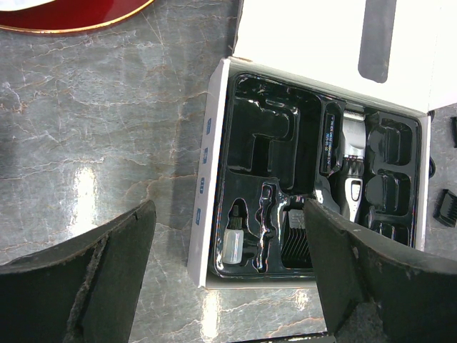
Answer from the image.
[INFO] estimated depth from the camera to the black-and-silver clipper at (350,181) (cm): 31
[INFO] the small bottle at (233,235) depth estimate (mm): 258
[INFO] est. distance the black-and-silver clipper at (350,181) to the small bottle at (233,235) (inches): 6
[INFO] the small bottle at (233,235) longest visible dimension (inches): 2
